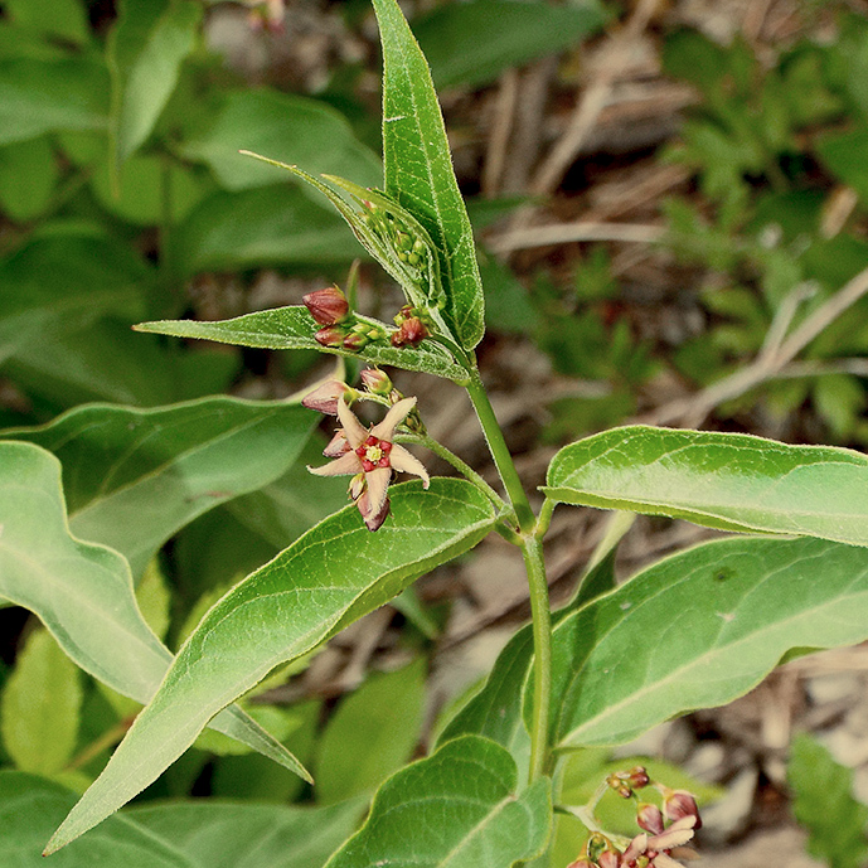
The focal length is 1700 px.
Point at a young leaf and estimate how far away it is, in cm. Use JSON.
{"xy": [285, 625], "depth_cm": 17.3}
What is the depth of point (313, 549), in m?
0.17
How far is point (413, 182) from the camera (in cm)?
17.4
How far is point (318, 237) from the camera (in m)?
0.30
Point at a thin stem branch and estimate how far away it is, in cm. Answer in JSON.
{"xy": [500, 452], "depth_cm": 18.4}
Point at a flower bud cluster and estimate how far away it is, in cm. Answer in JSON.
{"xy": [636, 854], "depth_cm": 18.7}
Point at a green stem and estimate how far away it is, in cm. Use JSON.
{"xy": [539, 655], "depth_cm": 19.5}
